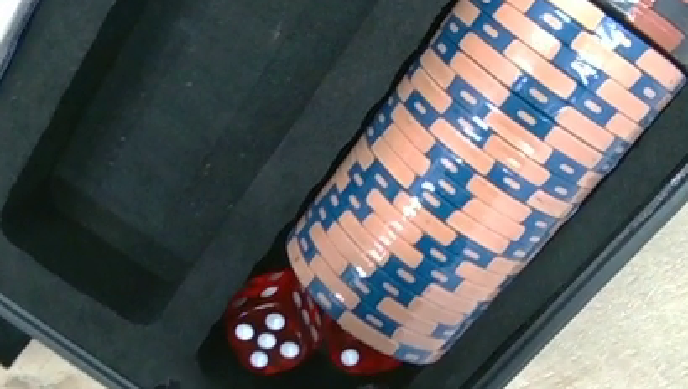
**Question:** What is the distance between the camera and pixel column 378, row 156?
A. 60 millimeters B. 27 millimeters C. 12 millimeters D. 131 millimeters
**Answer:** D. 131 millimeters

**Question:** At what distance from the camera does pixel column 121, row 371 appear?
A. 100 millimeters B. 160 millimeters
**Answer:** B. 160 millimeters

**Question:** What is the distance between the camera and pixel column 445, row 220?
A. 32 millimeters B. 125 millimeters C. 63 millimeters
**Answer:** B. 125 millimeters

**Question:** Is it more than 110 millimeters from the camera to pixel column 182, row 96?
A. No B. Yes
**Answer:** B. Yes

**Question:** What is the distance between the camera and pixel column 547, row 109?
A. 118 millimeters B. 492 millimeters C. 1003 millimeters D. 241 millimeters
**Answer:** A. 118 millimeters

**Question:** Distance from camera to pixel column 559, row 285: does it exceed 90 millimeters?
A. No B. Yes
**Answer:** B. Yes

